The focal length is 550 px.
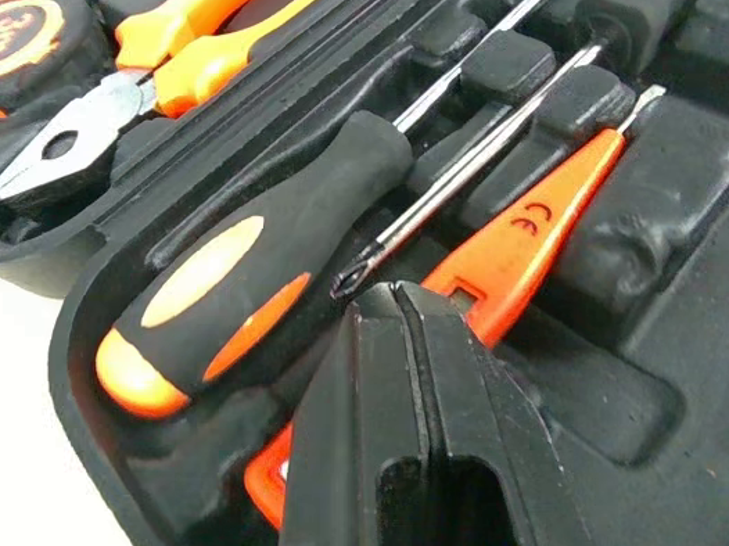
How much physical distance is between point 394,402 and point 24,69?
0.518ft

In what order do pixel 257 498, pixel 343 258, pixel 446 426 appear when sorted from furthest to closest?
pixel 343 258 > pixel 257 498 > pixel 446 426

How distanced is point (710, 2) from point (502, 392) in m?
0.124

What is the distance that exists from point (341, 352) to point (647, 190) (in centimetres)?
7.3

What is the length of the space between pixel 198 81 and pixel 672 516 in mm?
146

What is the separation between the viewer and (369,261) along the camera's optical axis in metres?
0.119

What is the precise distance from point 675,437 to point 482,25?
10.9 cm

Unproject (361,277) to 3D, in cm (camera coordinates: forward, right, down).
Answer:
(12.0, -0.1, 0.1)

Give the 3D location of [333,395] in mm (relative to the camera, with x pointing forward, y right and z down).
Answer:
(66, -4, 15)

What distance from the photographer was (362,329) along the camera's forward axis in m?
0.075

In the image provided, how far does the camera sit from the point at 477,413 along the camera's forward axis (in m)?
0.063

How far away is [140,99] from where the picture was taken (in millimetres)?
148

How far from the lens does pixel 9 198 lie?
135 mm

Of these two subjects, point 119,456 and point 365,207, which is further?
point 365,207

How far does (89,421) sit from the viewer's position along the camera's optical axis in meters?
0.094

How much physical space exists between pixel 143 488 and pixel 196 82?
0.345 ft

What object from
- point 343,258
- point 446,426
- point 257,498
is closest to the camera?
point 446,426

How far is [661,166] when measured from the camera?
11.1cm

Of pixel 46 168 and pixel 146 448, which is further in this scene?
pixel 46 168

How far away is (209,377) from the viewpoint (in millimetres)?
105

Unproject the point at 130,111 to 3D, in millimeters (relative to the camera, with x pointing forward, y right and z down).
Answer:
(145, -63, -43)

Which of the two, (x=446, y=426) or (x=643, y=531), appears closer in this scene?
(x=446, y=426)

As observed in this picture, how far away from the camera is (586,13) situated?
138 mm
